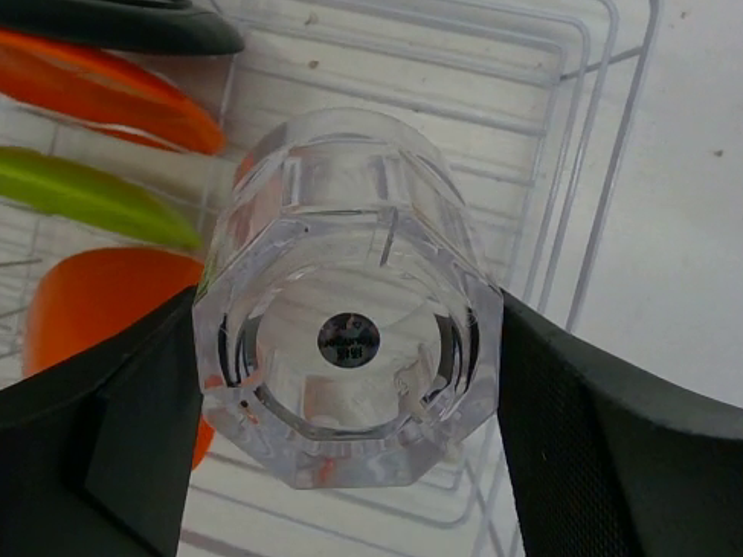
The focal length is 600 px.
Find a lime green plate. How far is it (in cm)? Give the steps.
Location: (58, 186)
Edges: (52, 213), (67, 161)
Apparent span = sqrt((67 - 52)^2 + (213 - 161)^2) = 54 px
Physical span: about 2.5 cm
Depth = focal length * physical span / apparent span = 600 * 2.5 / 54 = 27.8 cm
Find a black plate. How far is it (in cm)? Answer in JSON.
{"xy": [58, 5], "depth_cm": 26.0}
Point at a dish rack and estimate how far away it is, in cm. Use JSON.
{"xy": [502, 43], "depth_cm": 36.3}
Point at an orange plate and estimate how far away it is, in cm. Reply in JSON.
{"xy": [99, 290], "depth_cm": 29.2}
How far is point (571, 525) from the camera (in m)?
0.084
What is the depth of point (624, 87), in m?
0.354
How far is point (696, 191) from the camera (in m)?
0.352
